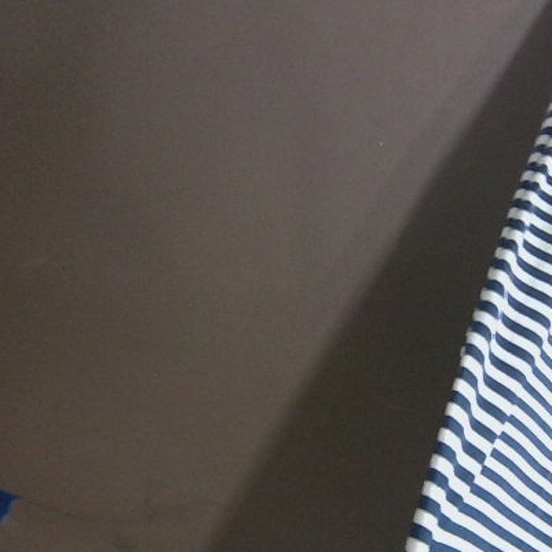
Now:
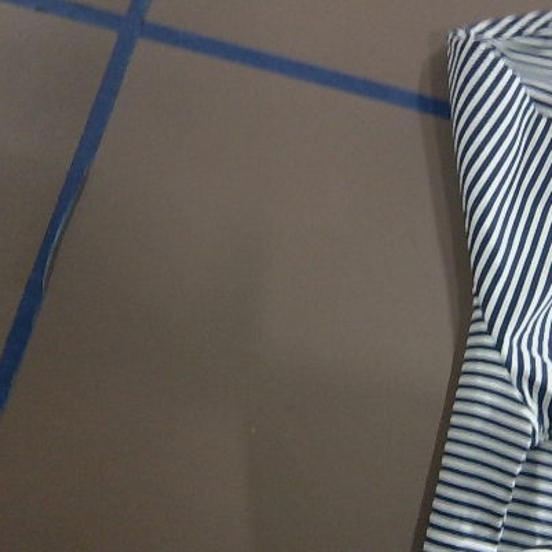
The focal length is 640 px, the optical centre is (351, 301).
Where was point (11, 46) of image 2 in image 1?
out of view
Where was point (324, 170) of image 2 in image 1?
out of view
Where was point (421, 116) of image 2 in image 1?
out of view
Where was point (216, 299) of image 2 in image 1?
out of view
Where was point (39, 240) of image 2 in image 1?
out of view
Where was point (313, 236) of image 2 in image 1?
out of view
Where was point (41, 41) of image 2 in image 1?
out of view
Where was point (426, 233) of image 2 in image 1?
out of view
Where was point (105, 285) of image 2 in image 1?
out of view
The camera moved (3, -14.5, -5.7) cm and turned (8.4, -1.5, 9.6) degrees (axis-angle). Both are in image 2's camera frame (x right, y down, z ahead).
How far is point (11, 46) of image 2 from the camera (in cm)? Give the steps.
Match in image 1: out of view, so can't triangulate
Depth: about 32.9 cm
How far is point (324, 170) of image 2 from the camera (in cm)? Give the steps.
Match in image 1: out of view, so can't triangulate
Depth: about 32.7 cm
